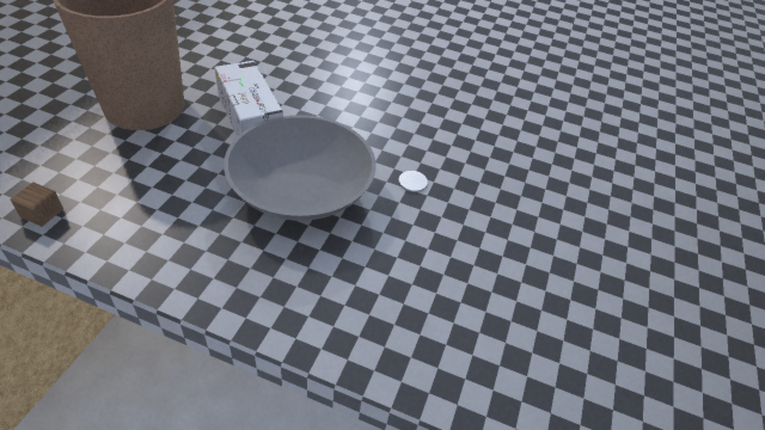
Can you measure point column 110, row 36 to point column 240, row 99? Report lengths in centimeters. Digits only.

10.0

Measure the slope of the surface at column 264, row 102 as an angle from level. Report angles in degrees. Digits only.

0

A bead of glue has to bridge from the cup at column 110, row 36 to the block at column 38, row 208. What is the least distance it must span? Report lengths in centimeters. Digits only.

8.9

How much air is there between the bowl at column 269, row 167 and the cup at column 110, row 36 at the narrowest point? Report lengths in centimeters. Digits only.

7.8

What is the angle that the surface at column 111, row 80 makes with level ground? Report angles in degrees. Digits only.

86

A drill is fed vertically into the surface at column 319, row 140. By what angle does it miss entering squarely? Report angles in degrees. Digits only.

47

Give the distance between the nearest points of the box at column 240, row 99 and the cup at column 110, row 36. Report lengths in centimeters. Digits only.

2.7

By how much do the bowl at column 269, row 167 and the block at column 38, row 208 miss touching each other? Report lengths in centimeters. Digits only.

11.3

